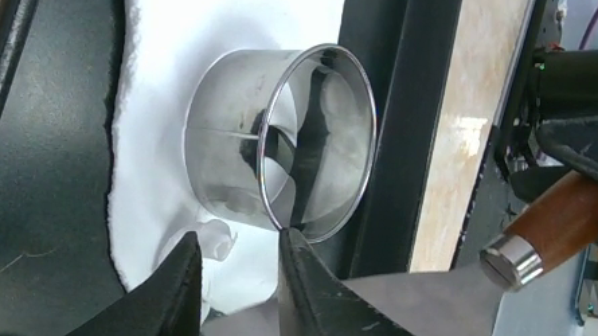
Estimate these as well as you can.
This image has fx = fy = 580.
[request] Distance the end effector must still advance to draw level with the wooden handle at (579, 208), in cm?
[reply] Roughly 4.5 centimetres ahead of the tips.
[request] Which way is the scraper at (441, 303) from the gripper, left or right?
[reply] Confirmed: right.
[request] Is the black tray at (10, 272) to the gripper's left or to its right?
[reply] Left, I think.
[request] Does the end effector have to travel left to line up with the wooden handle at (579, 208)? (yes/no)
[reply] no
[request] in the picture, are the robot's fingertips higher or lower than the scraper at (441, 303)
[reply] The robot's fingertips are higher in the picture.
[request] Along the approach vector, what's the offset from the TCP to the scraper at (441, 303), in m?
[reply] The scraper at (441, 303) is 0.013 metres ahead.
